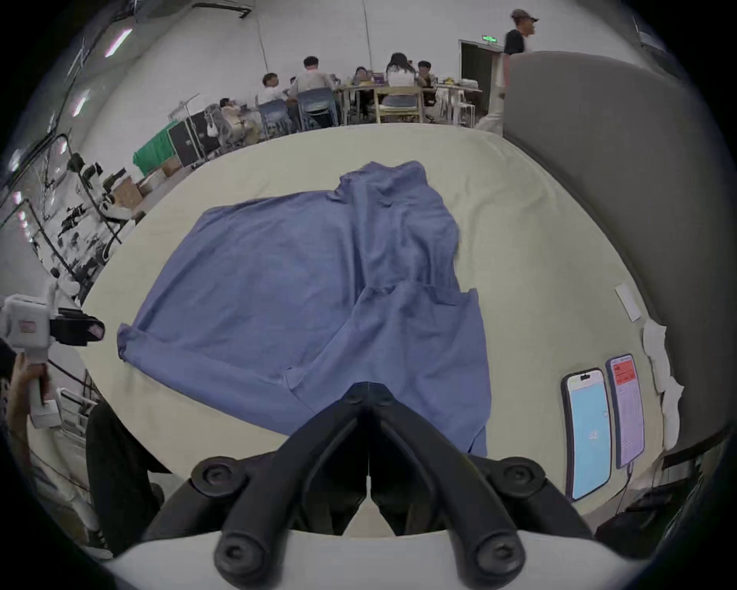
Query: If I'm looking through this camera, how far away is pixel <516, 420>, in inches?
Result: 6.8
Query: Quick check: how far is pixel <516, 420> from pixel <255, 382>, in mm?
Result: 297
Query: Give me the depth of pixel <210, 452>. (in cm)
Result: 17.8
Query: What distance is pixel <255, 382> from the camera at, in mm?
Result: 224
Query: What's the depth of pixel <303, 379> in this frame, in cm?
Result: 22.1
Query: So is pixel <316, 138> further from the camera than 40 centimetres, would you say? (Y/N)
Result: Y
